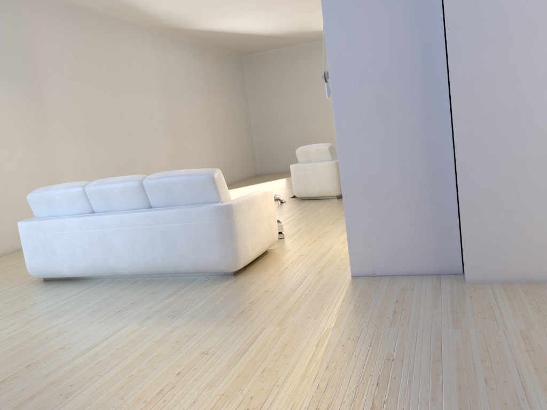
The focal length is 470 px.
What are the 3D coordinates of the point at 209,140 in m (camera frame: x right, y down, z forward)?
(-1.57, -1.59, 11.62)

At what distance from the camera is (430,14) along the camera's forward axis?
283 centimetres

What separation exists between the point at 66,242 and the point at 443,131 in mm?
3106

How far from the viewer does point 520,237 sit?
269 centimetres

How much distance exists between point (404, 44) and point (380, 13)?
0.81 ft

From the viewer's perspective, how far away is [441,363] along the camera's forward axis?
195 cm

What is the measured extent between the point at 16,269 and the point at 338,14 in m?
4.15

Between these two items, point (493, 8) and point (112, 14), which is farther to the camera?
point (112, 14)

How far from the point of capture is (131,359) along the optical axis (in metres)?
2.38

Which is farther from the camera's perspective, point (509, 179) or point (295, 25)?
point (295, 25)

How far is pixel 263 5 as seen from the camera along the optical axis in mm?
9142

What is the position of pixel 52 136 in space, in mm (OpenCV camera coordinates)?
(-3226, -992, 6903)

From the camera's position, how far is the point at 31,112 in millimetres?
6583

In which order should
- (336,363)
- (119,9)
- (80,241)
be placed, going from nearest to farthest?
(336,363), (80,241), (119,9)

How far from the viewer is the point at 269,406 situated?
1793 mm

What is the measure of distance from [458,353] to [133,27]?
875cm

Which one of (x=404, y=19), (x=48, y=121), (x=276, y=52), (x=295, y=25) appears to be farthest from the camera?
(x=276, y=52)

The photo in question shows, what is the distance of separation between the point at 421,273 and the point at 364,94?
48.0 inches

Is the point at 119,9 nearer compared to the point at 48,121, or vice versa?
the point at 48,121

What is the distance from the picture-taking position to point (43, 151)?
6.72 meters

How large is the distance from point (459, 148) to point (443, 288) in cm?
82

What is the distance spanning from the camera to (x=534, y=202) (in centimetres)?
264

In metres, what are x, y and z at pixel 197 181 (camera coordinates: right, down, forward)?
(-0.57, -0.18, 3.60)
